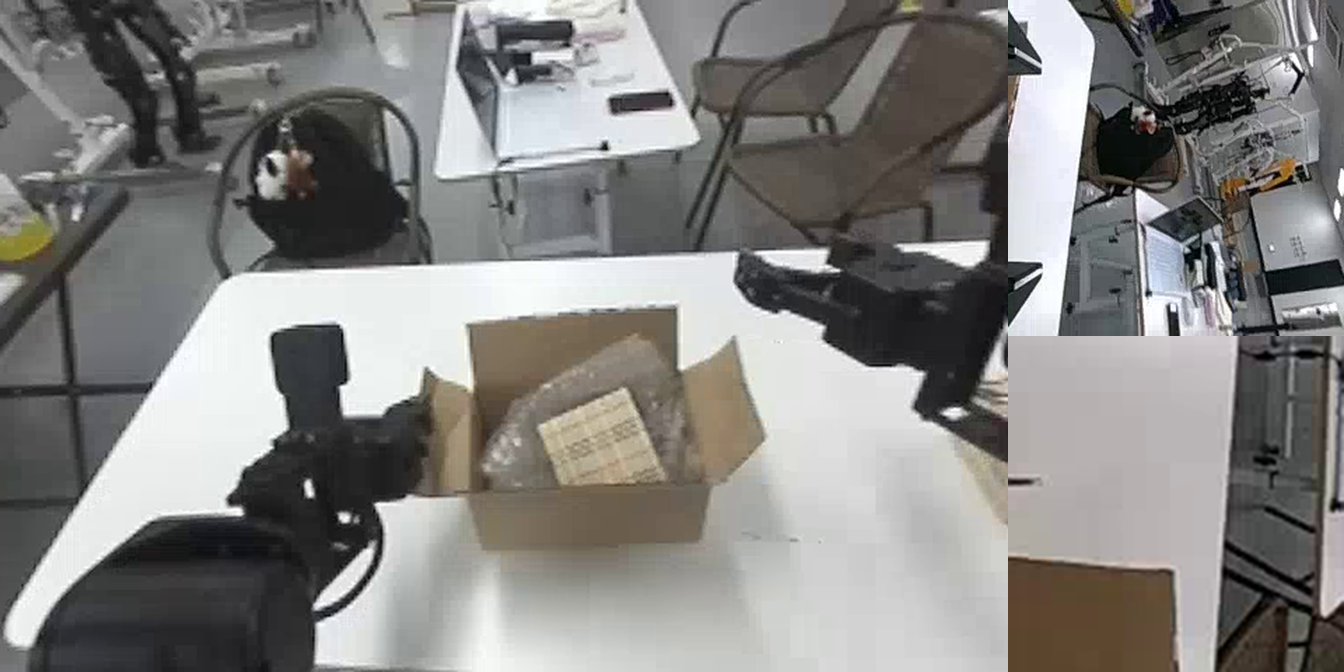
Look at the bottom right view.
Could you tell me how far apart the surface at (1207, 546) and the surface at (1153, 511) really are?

approximately 8.7 cm

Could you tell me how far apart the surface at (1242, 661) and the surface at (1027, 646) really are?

approximately 132.8 cm

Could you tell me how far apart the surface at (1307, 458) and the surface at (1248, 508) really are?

approximately 45.6 cm

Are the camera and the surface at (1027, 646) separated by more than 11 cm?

yes

